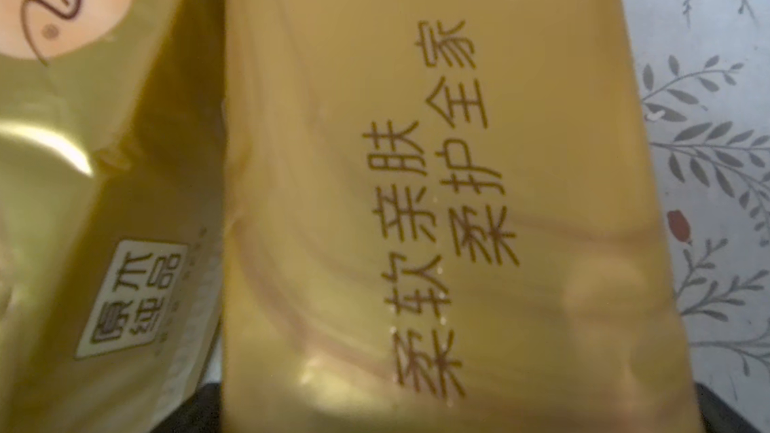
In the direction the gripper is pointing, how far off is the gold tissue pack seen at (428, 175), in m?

Roughly 0.006 meters.

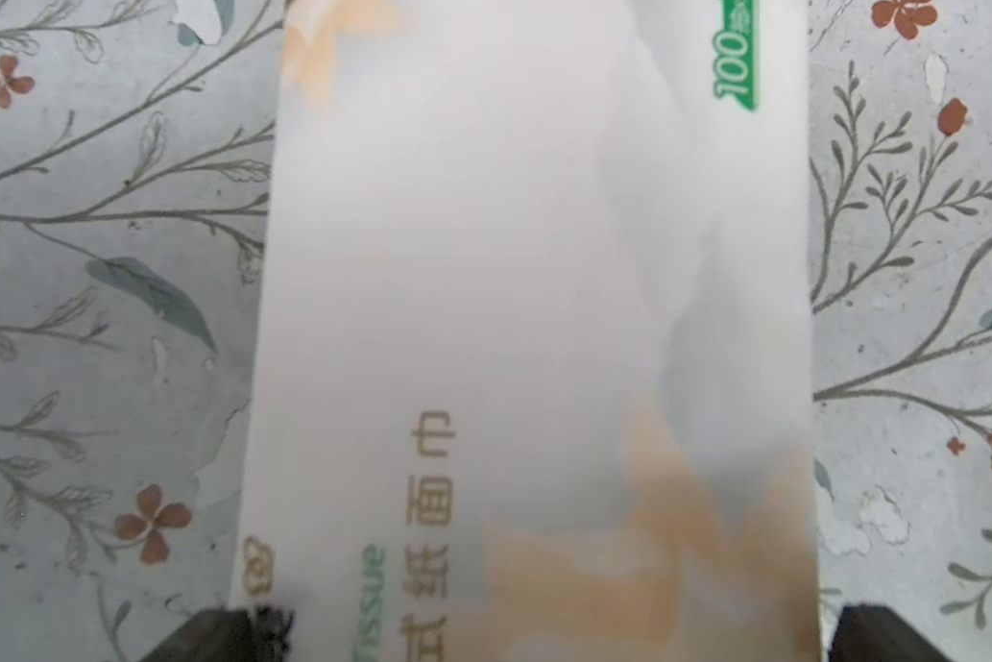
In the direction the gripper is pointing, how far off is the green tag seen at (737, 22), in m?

Roughly 0.046 meters.

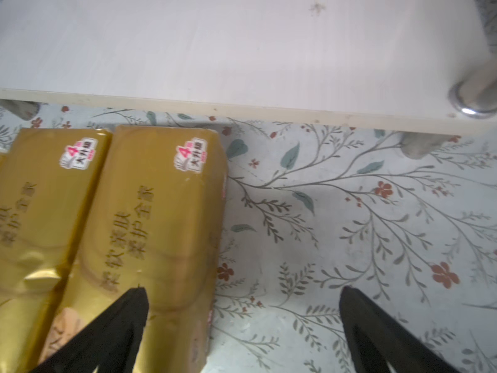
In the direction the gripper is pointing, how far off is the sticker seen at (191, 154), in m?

Roughly 0.076 meters.

